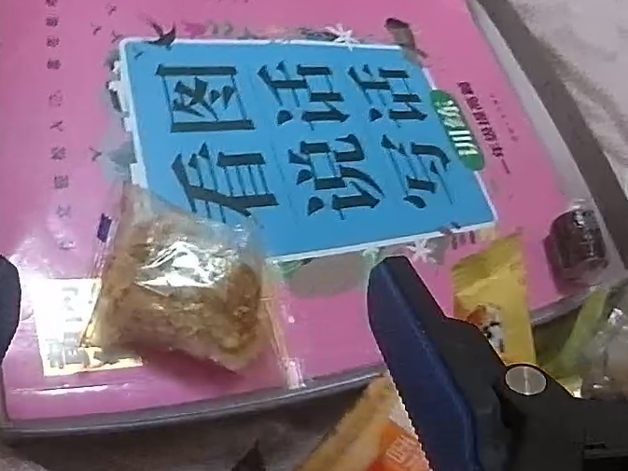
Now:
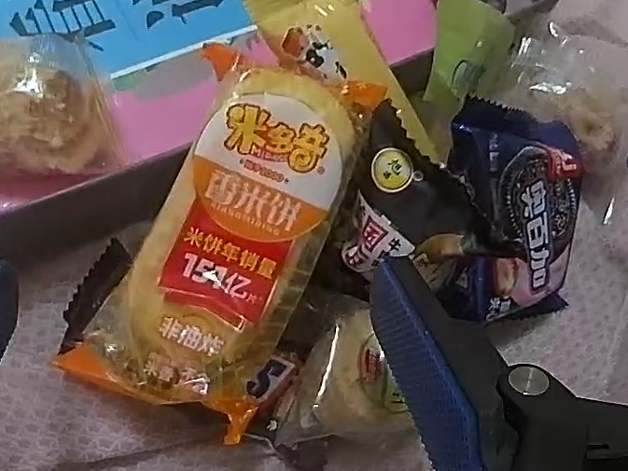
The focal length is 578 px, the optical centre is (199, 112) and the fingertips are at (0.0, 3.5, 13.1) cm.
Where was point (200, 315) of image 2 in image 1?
out of view
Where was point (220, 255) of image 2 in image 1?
out of view
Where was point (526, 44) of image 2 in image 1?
[614, 315]
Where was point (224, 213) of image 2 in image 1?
[396, 470]
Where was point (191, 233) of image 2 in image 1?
out of view
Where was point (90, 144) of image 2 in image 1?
[256, 345]
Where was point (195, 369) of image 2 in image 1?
out of view
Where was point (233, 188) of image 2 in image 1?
[408, 450]
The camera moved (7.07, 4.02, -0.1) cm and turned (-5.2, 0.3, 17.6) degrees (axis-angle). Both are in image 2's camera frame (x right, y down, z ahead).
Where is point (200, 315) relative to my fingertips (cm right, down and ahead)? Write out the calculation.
Same point in image 1: out of view, so can't triangulate
Depth by eye ≈ 12.6 cm
Right of the camera ≈ 0.0 cm
Down from the camera ≈ 4.6 cm
From the fingertips = (right, down, depth) - fingertips = (0.0, 4.6, 12.6) - (0.0, 3.5, 13.1) = (0.0, 1.1, -0.5) cm
Is that point where the fingertips would close? yes
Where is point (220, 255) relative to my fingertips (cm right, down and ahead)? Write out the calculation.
Same point in image 1: out of view, so can't triangulate
Depth by eye ≈ 13.3 cm
Right of the camera = (x - centre x) × depth / focal length = (220 - 199) × 13.3 / 578 = 0.5 cm
Down from the camera = (y - centre y) × depth / focal length = (255 - 112) × 13.3 / 578 = 3.3 cm
From the fingertips = (right, down, depth) - fingertips = (0.5, 3.3, 13.3) - (0.0, 3.5, 13.1) = (0.5, -0.2, 0.2) cm
Is that point where the fingertips would close? yes
